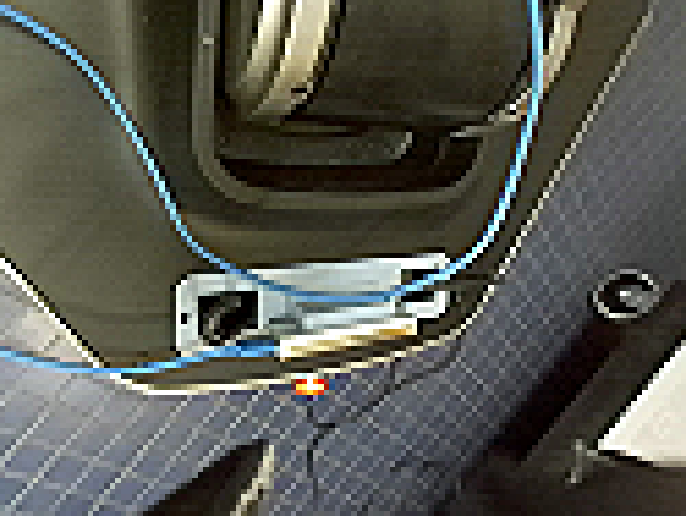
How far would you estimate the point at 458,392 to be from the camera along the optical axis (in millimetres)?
1045

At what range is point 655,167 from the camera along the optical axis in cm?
116.8

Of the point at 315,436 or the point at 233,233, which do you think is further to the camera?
the point at 315,436

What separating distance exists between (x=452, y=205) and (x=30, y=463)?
603 mm

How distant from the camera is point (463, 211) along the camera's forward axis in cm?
38.6

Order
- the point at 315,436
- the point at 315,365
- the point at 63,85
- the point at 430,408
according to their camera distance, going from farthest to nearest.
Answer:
the point at 430,408, the point at 315,436, the point at 315,365, the point at 63,85

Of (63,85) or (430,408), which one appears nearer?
(63,85)

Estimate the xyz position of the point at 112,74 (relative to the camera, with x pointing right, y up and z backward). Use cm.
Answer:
(-11.5, 9.2, -24.3)

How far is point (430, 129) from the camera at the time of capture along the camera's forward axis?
11.69 inches

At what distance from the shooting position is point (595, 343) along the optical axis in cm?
129.1

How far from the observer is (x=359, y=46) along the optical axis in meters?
0.216

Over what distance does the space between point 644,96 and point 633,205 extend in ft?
0.828

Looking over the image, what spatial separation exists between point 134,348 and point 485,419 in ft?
3.348

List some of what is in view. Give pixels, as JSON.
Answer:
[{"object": "blue cable", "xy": [112, 101]}]

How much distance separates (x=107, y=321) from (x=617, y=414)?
1010mm

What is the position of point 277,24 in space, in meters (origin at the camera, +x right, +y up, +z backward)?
(-0.027, 0.095, -0.201)

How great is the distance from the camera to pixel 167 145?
0.256 m

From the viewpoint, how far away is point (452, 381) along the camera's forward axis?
40.26 inches
